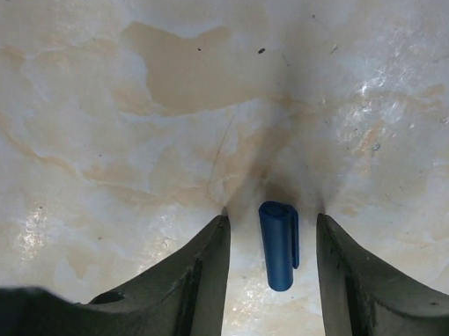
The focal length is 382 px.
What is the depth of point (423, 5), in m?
0.11
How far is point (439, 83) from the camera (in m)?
0.12
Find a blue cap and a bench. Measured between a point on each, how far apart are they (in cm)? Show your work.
Blue cap: pixel (280, 244), depth: about 14.5 cm
Bench: pixel (69, 93), depth: about 12.3 cm
Gap across the image: about 8.8 cm
Depth gap = 14.5 - 12.3 = 2.2 cm
Straight-line distance = sqrt(gap across the image^2 + depth gap^2) = sqrt(8.8^2 + 2.2^2) = 9.1 cm
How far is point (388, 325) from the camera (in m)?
0.05
